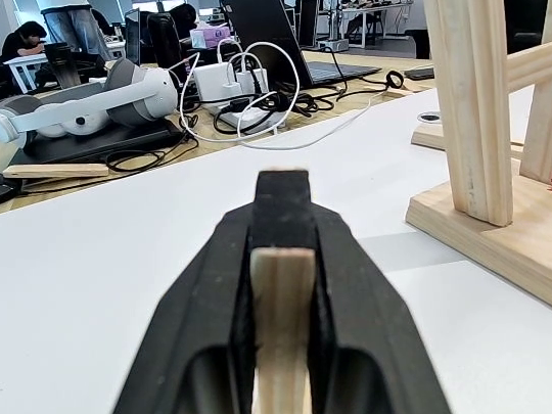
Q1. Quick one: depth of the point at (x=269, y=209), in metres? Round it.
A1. Approximately 0.07 metres.

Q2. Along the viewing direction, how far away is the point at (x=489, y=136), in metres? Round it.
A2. The camera is 0.19 metres from the point at (x=489, y=136).

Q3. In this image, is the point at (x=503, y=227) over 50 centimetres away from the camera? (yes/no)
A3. no

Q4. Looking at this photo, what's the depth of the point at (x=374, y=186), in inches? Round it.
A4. It's 14 inches away.

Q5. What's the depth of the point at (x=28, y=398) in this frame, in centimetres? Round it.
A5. Around 18 centimetres.

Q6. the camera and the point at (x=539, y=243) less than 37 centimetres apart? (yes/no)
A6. yes

